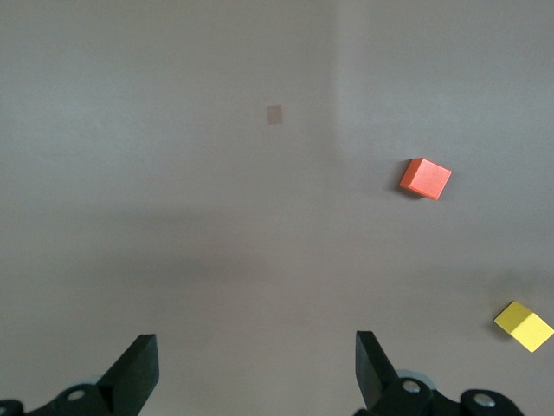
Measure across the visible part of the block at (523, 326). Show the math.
Actual size ≈ 4.8 cm
Edges: (514, 337), (534, 314)
Size in the image = √((534 − 514)² + (337 − 314)²) = 30 px
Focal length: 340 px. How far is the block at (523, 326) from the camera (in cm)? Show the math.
Depth = focal length × actual size ÷ size in the image = 340 × 4.8 ÷ 30 = 54.4 cm
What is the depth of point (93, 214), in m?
0.582
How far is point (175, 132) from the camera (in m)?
0.554
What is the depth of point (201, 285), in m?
0.592
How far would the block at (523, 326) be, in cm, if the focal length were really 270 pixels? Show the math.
Depth = focal length × actual size ÷ size in the image = 270 × 4.8 ÷ 30 = 43.2 cm
